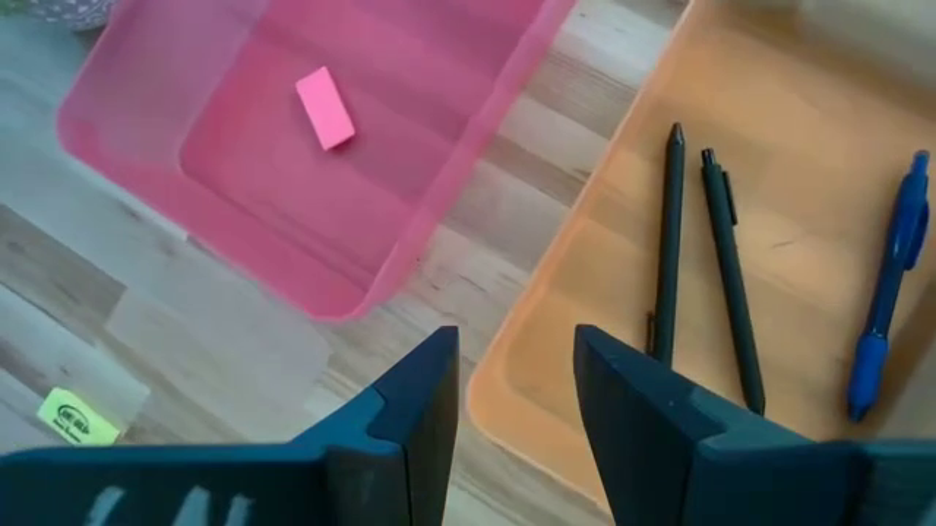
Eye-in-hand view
Say the move that gets the fingers lined up with the orange bin near (761, 146).
Options: left 14.6cm, up 2.5cm | left 14.6cm, down 2.5cm | right 14.6cm, down 2.5cm | right 14.6cm, up 2.5cm
-> right 14.6cm, up 2.5cm
From the hand camera, give the pink eraser's vertical offset from the gripper centerline.
Options: up 4.3cm | down 4.3cm
-> up 4.3cm
Are you pointing at the pink bin near (367, 192) closely enough that the miss is under 4cm?
Options: Yes | No
-> No
How far in front of the end effector tip, along its axis, is the orange bin near (761, 146)?
Options: 33.9cm | 67.6cm | 17.0cm | 134.7cm
-> 17.0cm
Under 10cm from my fingertips to the blue pen?
Options: No | Yes
-> No
If we only count the gripper's forward direction, how far is the pink bin near (367, 192) from the fingertips?
Options: 10.3cm | 18.6cm
-> 18.6cm
how much further forward from the fingertips to the pink eraser
Options: 44.2cm | 20.2cm
-> 20.2cm
